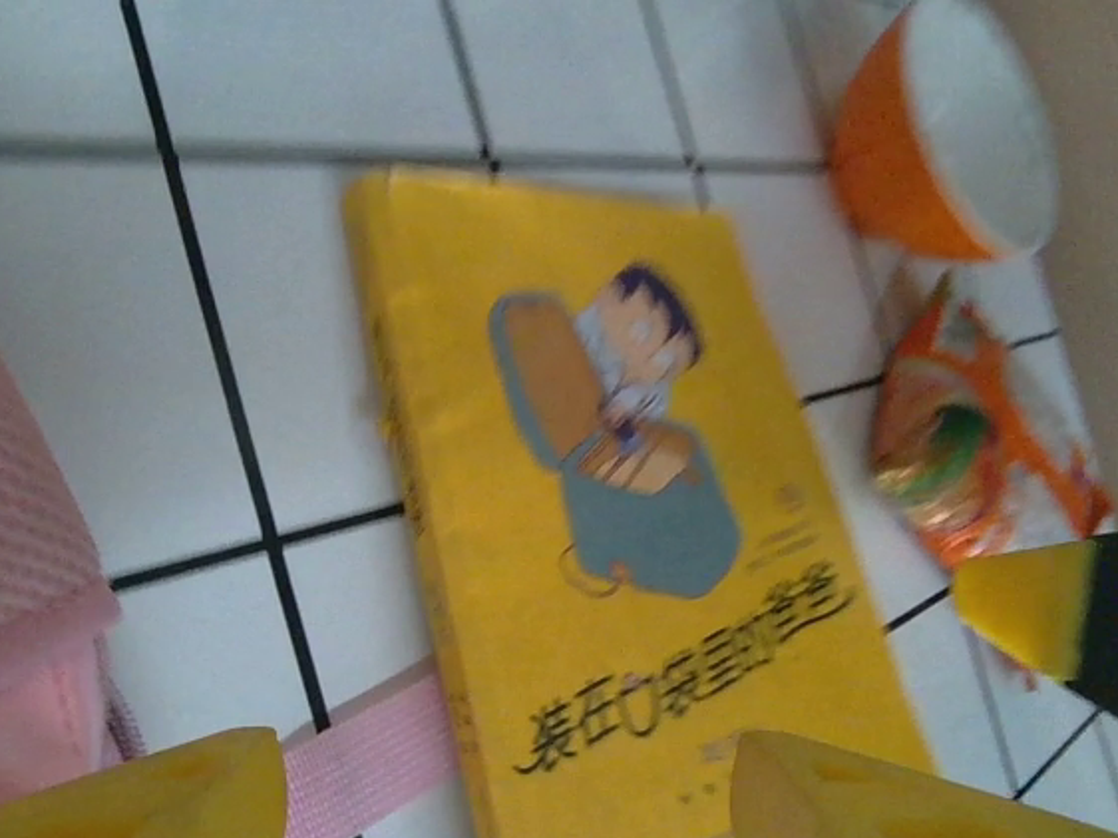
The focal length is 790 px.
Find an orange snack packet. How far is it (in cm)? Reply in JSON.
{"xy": [955, 448], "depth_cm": 32.2}
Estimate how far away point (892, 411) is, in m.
0.330
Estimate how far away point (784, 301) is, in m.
0.324
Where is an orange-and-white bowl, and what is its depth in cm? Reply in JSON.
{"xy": [945, 120], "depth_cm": 36.4}
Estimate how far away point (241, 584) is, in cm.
18.5
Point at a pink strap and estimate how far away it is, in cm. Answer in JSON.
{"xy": [369, 767], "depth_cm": 19.4}
